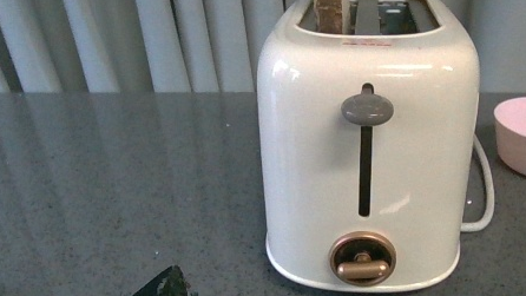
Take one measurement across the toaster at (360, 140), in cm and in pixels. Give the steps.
True size: about 11.7 cm
Opposite edges: (261, 140), (472, 140)
Size in the image = 472 - 261 = 211 px
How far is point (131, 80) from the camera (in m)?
0.66
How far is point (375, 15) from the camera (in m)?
0.33
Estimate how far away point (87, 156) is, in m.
0.49
